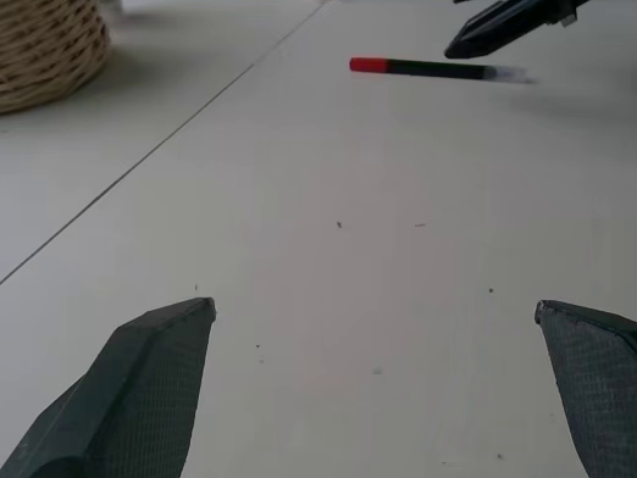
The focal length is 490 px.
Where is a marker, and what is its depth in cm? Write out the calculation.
Position in the image: (437, 70)
Edge pixels: (349, 63), (525, 76)
Span in the image = √((525 − 349)² + (76 − 63)²) = 176 px
Actual span ≈ 14.2 cm
Depth = focal length × actual span / span in the image = 490 × 14.2 / 176 = 39.5 cm
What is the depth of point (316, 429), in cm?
17.4
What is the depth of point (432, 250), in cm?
23.8
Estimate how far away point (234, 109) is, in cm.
37.5
